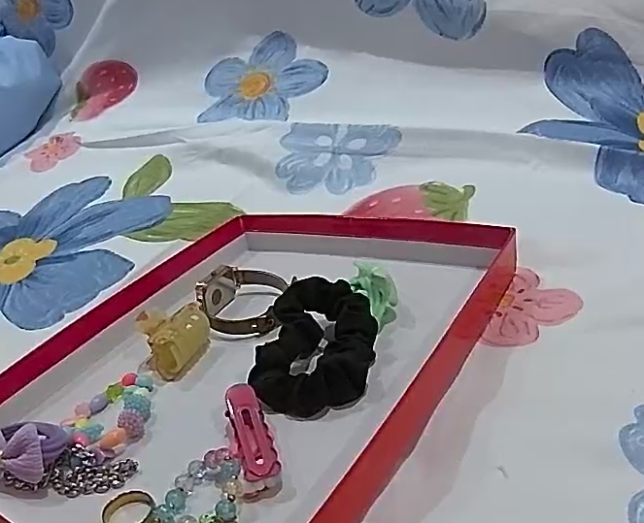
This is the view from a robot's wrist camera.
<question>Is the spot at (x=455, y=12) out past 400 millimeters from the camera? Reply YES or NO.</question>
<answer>YES.</answer>
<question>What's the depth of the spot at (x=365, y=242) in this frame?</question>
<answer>400 millimeters.</answer>
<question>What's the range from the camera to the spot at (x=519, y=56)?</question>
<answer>547 millimeters.</answer>
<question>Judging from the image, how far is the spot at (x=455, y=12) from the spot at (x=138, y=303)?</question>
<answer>417 millimeters.</answer>
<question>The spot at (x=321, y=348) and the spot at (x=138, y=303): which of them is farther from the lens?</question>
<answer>The spot at (x=138, y=303).</answer>
